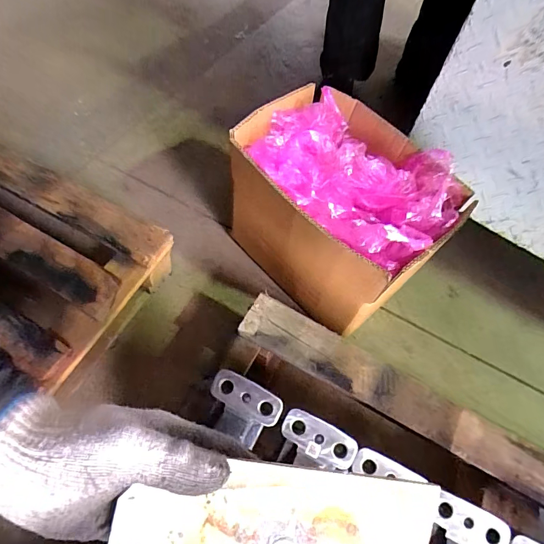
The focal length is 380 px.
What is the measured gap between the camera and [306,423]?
1.385ft

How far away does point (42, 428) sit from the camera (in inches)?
8.95

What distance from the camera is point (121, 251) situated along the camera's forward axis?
0.65 metres

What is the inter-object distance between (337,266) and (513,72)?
0.39 meters

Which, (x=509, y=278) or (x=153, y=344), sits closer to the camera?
(x=153, y=344)

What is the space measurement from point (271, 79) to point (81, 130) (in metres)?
0.65

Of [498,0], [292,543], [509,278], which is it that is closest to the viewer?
[292,543]

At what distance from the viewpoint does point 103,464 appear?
210 millimetres

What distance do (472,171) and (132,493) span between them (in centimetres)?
74.7

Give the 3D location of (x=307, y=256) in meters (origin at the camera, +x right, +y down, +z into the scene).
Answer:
(0.057, -0.025, 0.611)

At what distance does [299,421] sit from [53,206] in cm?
57.4

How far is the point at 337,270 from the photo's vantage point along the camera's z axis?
22.41 inches

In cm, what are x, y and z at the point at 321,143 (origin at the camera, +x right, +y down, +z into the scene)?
(8.5, -22.3, 66.2)

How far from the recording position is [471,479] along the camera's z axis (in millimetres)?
533

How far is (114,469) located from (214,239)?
25.98 inches

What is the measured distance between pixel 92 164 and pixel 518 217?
973 mm

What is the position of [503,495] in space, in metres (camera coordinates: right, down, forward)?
(0.322, 0.311, 0.531)

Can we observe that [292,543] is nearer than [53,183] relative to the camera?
Yes

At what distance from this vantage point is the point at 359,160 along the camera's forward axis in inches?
22.98

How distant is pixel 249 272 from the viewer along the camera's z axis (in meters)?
0.80

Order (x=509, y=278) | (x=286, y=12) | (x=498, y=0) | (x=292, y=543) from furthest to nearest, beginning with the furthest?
(x=286, y=12) > (x=509, y=278) > (x=498, y=0) > (x=292, y=543)

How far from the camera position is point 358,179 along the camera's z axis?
0.59 metres

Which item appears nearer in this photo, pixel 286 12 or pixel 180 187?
pixel 180 187
